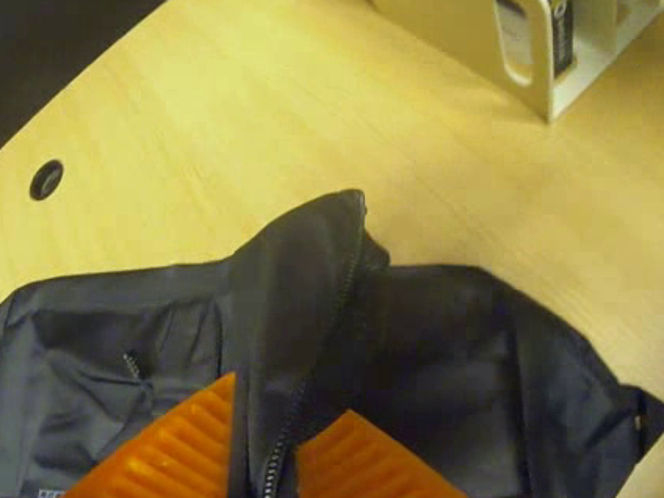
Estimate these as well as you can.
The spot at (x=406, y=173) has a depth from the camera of 35.9 cm.
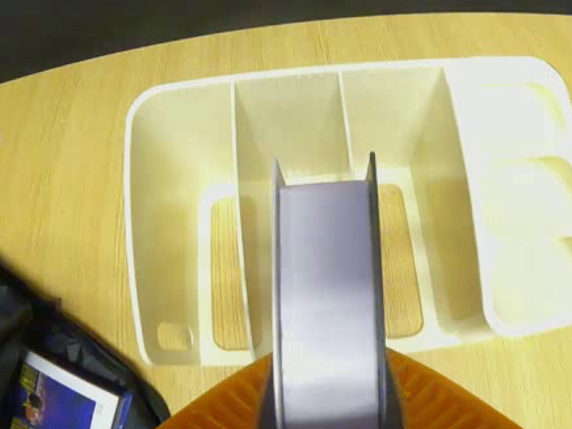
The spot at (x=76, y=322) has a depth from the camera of 42.5 cm.
